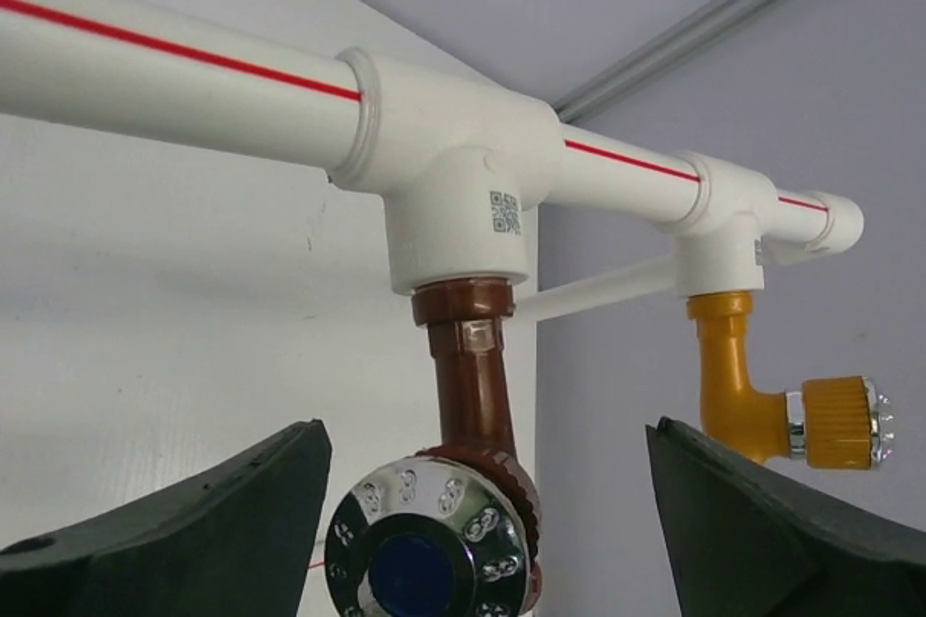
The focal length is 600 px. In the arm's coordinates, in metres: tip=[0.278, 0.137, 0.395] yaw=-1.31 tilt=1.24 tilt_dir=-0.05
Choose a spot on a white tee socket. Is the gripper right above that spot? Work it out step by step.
White tee socket: pixel (460, 200)
Where the gripper would land: (471, 434)
Gap right in the image ≈ -0.013 m
Gap up in the image ≈ 0.057 m
Image right, in the arm's axes = (cos(yaw), sin(yaw)) = (cos(-1.31), sin(-1.31)) = (0.258, -0.966)
Image up, in the arm's axes = (-sin(yaw), cos(yaw)) = (0.966, 0.258)
Move = gap right × image right + gap up × image up = -0.013 × (0.258, -0.966) + 0.057 × (0.966, 0.258) = (0.052, 0.027) m
Target = tip + move = (0.278, 0.137) + (0.052, 0.027) = (0.330, 0.164) m
Length of the move = √(0.052² + 0.027²) = 0.059 m
Lined up (within 0.02 m)? 0.059 ≥ 0.02, so no
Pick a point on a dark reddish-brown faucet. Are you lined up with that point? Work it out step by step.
Dark reddish-brown faucet: pixel (472, 400)
Where the gripper would land: (471, 434)
Gap right in the image ≈ 0.001 m
Gap up in the image ≈ 0.009 m
Image right, in the arm's axes = (cos(yaw), sin(yaw)) = (cos(-1.31), sin(-1.31)) = (0.258, -0.966)
Image up, in the arm's axes = (-sin(yaw), cos(yaw)) = (0.966, 0.258)
Move = gap right × image right + gap up × image up = 0.001 × (0.258, -0.966) + 0.009 × (0.966, 0.258) = (0.009, 0.001) m
Target = tip + move = (0.278, 0.137) + (0.009, 0.001) = (0.287, 0.138) m
Length of the move = √(0.009² + 0.001²) = 0.009 m
Lined up (within 0.02 m)? 0.009 < 0.02, so yes
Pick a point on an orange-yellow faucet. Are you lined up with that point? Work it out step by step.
Orange-yellow faucet: pixel (747, 391)
Where the gripper would land: (471, 434)
Gap right in the image ≈ 0.151 m
Gap up in the image ≈ 0.029 m
Image right, in the arm's axes = (cos(yaw), sin(yaw)) = (cos(-1.31), sin(-1.31)) = (0.258, -0.966)
Image up, in the arm's axes = (-sin(yaw), cos(yaw)) = (0.966, 0.258)
Move = gap right × image right + gap up × image up = 0.151 × (0.258, -0.966) + 0.029 × (0.966, 0.258) = (0.067, -0.138) m
Target = tip + move = (0.278, 0.137) + (0.067, -0.138) = (0.345, -0.001) m
Length of the move = √(0.067² + (-0.138)²) = 0.153 m
Lined up (within 0.02 m)? 0.153 ≥ 0.02, so no
